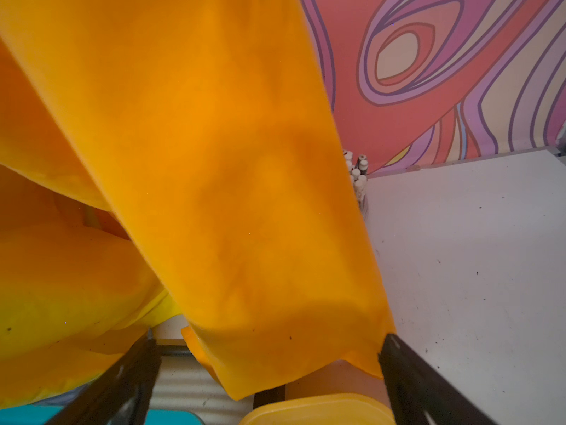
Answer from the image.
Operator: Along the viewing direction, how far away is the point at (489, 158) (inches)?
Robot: 17.1 inches
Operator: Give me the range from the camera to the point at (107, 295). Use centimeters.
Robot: 24.0 centimeters
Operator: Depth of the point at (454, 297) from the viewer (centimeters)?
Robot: 29.4 centimeters
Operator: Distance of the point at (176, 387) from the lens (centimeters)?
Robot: 29.9 centimeters
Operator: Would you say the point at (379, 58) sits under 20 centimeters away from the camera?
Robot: no
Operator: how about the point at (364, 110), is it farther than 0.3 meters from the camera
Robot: yes
